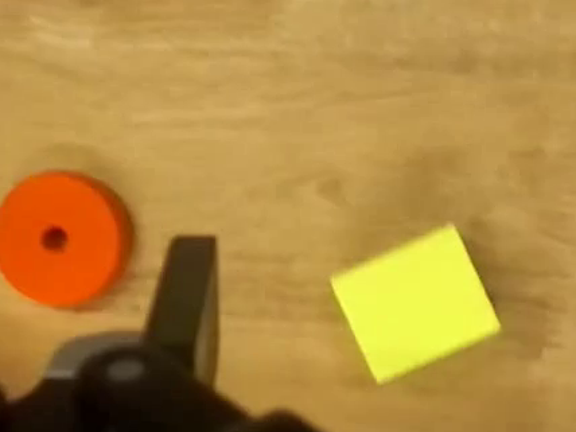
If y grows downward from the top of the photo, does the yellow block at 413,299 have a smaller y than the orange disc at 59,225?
No

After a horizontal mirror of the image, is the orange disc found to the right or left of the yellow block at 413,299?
Right

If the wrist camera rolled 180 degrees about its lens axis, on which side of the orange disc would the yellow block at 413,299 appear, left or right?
Left

